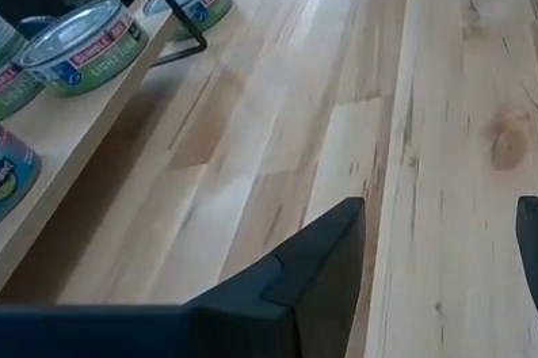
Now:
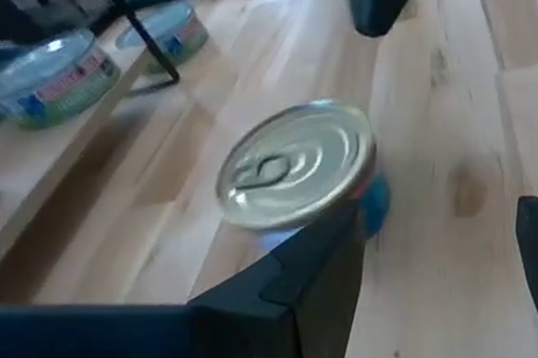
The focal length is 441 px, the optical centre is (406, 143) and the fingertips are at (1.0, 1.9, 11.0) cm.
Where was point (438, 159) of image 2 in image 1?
[473, 111]
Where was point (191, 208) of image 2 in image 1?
[225, 169]
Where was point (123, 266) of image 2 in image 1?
[164, 225]
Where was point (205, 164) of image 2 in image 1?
[235, 127]
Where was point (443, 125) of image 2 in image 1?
[477, 76]
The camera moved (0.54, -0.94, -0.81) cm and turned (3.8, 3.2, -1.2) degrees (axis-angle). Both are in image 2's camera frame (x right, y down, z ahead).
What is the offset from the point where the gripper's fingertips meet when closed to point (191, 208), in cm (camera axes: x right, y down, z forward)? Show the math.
Same point in image 1: (225, 169)
Lens distortion: small
With the camera's turn undone = (225, 169) rotated by (-3.8, -3.2, 1.2) degrees = (193, 195)
Shift in y = 195 - 208 = -13 px
Pixels from centre = 195 - 143 = 52 px
Depth = (focal length * move down - pixels from centre * move ahead) / shift = (441 * (-0.94) - 52 * (-0.81)) / (-13) = (-414.54 - (-42.12)) / (-13) = -372.42 / (-13) = 28.6 cm
Right of the camera = (x - centre x) * depth / focal length = (191 - 406) * 28.6 / 441 = -13.9 cm
Down from the camera = (y - centre y) * depth / focal length = (208 - 143) * 28.6 / 441 = 4.2 cm
From the fingertips = (right, down, depth) - fingertips = (-13.9, 4.2, 28.6) - (1.0, 1.9, 11.0) = (-14.9, 2.3, 17.6) cm
Would closing now pinch that exact spot? no
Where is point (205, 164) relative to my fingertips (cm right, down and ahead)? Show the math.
Same point in image 1: (235, 127)
Lens distortion: small, but the point shifts too little to triangulate reliably
Estimated depth: about 31.5 cm
Right of the camera: about -14.5 cm
Down from the camera: about 1.6 cm
From the fingertips = (right, down, depth) - fingertips = (-14.5, 1.6, 31.5) - (1.0, 1.9, 11.0) = (-15.5, -0.3, 20.5) cm
Would closing now pinch that exact spot? no
